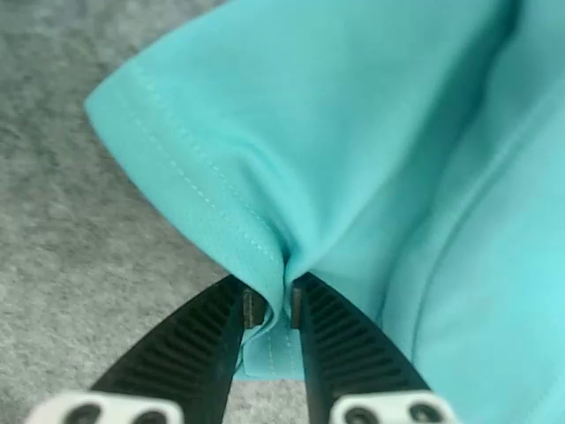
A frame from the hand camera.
is point 192,354 further away than 5.5 centimetres from cam
(yes/no)
Answer: yes
Estimate the distance between the camera and point 416,261.
Answer: approx. 12.0 centimetres
What's the camera's distance to point 294,168?
Answer: approx. 10.7 centimetres
Could you work out the distance between point 318,241 and point 153,128?
Answer: approx. 5.4 centimetres
